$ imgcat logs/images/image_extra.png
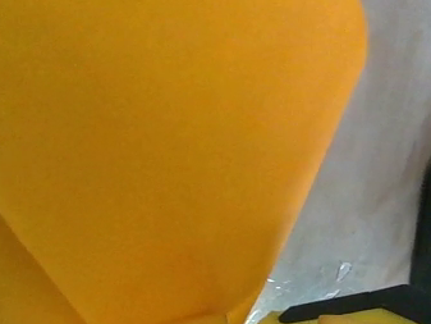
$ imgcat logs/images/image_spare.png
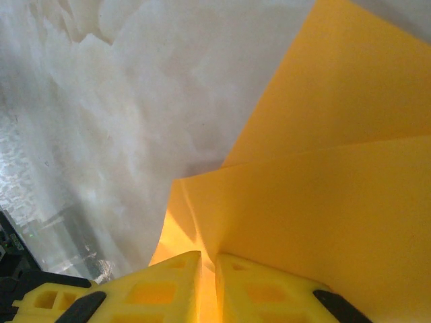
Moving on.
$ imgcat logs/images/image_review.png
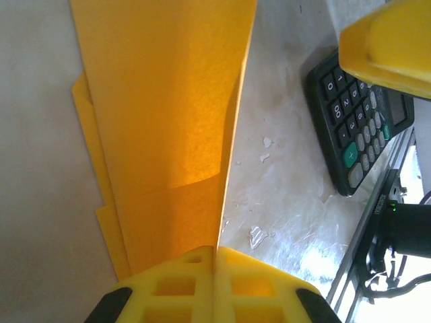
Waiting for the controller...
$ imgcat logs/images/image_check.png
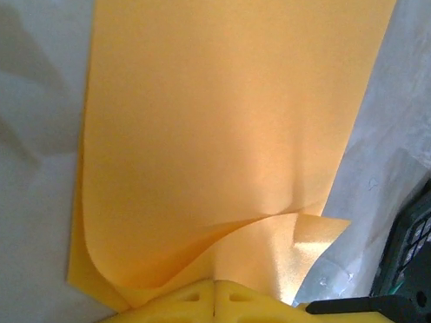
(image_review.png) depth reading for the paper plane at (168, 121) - 10.8 cm
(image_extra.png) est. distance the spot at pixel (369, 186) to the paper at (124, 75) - 11.7 cm
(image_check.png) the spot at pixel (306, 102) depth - 9.7 cm
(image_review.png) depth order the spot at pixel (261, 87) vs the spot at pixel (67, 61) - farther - the spot at pixel (261, 87)
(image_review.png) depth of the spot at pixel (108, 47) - 9.4 cm
